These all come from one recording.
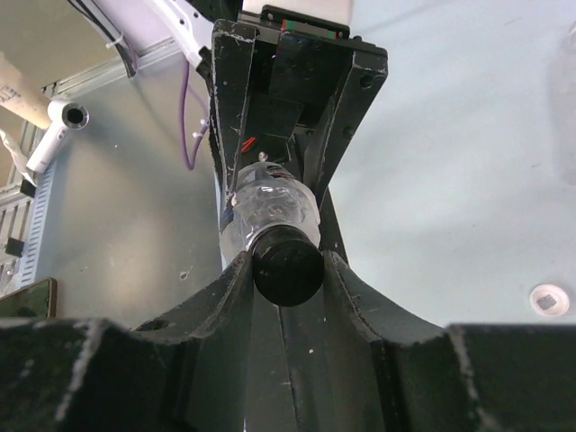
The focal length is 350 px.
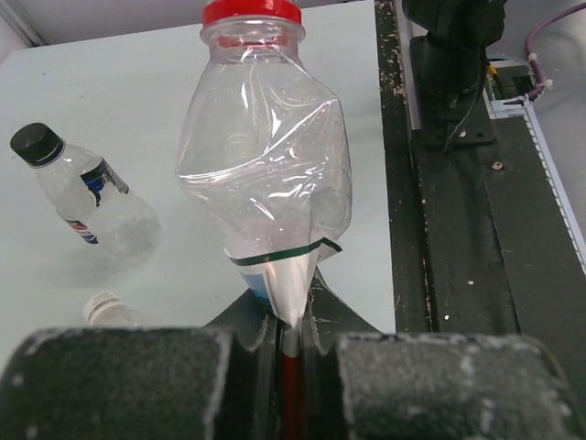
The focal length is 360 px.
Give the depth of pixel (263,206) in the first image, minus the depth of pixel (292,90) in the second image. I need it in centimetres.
7.8 cm
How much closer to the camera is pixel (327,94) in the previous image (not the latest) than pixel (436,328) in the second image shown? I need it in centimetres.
6.8 cm
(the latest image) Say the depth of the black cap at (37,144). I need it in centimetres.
approximately 26.2 cm
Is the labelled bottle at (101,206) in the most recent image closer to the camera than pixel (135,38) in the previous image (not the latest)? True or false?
true
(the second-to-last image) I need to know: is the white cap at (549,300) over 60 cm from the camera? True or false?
false
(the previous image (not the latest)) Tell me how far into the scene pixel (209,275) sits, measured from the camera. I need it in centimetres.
approximately 46.9 cm
